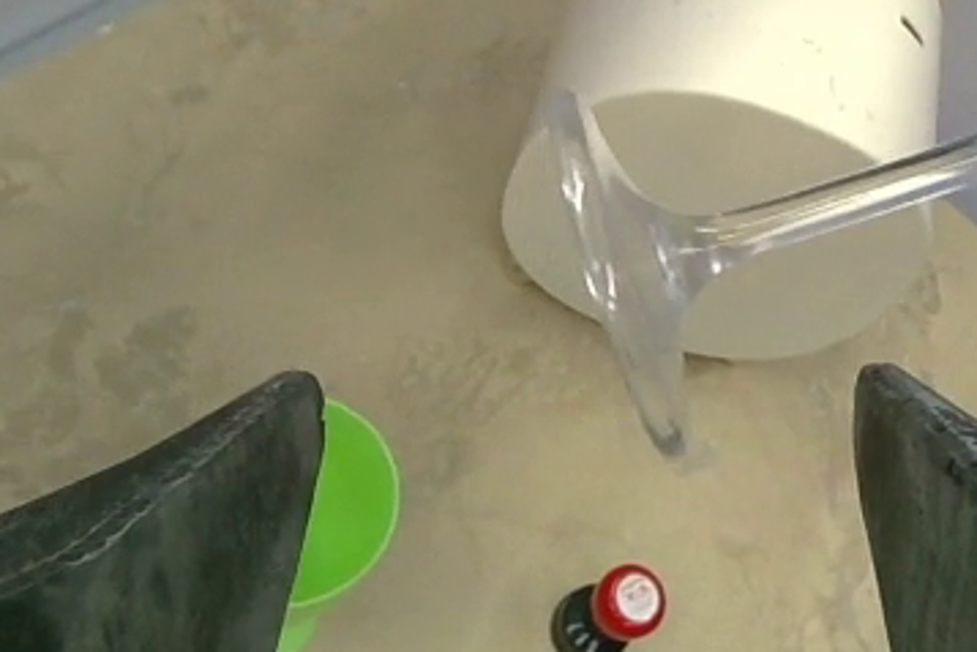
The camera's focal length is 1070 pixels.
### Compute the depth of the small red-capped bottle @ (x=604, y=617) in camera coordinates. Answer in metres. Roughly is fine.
0.52 metres

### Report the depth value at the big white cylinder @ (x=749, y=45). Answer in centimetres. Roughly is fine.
51 centimetres

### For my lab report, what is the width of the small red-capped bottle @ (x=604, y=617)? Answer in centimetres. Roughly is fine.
3 centimetres

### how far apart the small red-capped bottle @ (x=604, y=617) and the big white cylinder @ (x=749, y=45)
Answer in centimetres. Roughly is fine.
29 centimetres

